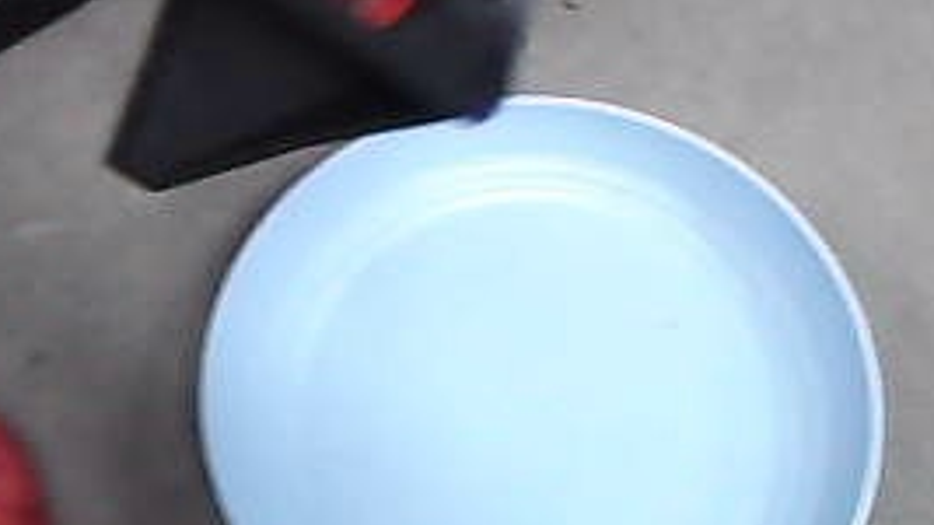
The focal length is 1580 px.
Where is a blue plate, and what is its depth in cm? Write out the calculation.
Location: (536, 355)
Edges: (201, 388), (879, 405)
Size in pixels = sqrt((879 - 201)**2 + (405 - 388)**2) = 678 px
Real size ~ 19.8 cm
Distance = focal length * real size / size in pixels = 1580 * 19.8 / 678 = 46.1 cm
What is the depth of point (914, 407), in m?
0.493
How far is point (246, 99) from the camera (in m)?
0.306
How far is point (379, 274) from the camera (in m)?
0.495
